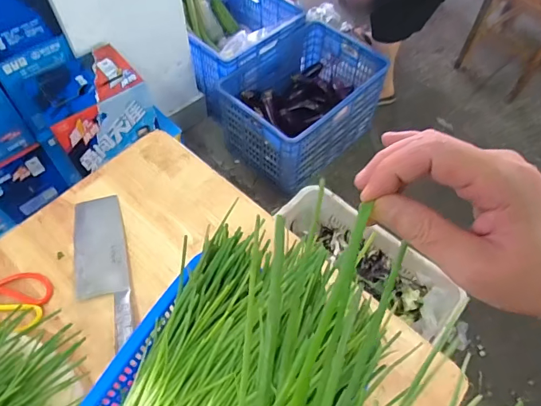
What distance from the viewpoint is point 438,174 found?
0.699 feet

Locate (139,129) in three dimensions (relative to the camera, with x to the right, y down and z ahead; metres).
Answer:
(-0.420, -0.234, 1.337)

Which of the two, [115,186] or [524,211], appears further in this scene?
[115,186]

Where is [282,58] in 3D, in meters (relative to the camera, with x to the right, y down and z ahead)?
(0.049, -0.605, 1.742)

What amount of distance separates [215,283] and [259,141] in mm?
1071

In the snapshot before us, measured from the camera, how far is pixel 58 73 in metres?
1.238

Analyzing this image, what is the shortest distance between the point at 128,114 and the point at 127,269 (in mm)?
692

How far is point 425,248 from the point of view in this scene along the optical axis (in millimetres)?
224

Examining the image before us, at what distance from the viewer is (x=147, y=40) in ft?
4.867

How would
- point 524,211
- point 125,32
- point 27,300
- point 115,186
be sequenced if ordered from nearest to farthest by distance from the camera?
point 524,211
point 27,300
point 115,186
point 125,32

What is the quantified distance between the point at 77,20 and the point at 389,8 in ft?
3.700

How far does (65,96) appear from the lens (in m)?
1.191

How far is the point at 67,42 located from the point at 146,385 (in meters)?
1.137

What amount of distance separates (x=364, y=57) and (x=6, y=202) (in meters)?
1.493

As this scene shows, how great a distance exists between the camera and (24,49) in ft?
3.917

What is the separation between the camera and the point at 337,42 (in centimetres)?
176.2

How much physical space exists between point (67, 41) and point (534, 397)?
6.060 feet

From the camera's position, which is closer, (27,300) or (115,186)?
(27,300)

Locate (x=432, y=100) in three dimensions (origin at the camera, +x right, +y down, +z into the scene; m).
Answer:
(0.823, -0.521, 2.111)

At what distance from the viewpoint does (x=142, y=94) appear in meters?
1.269

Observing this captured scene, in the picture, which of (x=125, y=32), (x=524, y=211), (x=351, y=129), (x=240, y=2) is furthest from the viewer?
(x=240, y=2)

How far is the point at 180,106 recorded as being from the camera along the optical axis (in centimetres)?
180.4

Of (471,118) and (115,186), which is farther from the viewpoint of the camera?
(471,118)
